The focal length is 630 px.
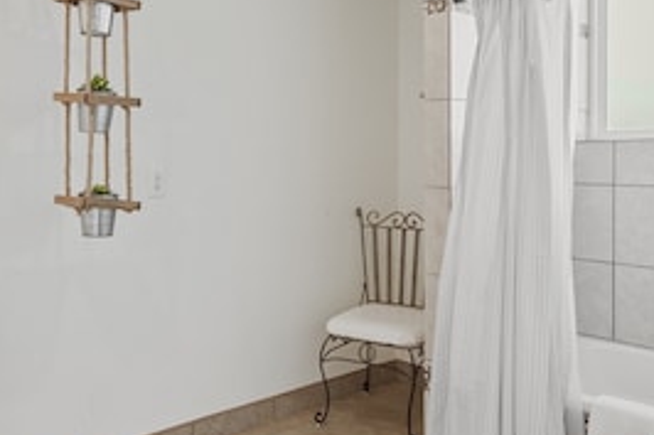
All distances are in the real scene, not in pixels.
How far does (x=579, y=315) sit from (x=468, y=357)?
100 centimetres

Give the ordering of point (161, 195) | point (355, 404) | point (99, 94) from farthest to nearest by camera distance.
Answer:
point (355, 404) → point (161, 195) → point (99, 94)

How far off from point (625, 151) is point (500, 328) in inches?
45.8

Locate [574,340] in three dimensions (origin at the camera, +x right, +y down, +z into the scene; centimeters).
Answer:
(79, 39, 218)

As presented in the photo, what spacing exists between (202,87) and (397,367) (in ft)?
6.41

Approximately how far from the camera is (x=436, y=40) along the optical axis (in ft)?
8.19

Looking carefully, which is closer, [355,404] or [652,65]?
[652,65]

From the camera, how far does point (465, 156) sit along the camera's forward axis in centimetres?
230

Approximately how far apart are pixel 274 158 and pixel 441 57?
3.17 ft

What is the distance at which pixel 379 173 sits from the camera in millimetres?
3612

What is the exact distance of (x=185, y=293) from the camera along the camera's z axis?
2.75m

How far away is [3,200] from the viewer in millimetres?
2166

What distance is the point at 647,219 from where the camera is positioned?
2.82m

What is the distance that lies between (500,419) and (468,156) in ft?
2.92

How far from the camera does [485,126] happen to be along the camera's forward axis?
88.1 inches

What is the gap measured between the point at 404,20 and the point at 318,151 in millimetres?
1001

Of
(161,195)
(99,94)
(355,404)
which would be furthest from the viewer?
(355,404)

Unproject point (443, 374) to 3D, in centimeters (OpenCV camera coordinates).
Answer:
(41, 56, 242)

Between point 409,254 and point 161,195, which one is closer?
point 161,195

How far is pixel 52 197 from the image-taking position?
7.47 feet

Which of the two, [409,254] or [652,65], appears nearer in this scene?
[652,65]

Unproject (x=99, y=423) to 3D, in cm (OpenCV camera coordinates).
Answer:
(-90, 80, 249)

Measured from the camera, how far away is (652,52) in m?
2.84
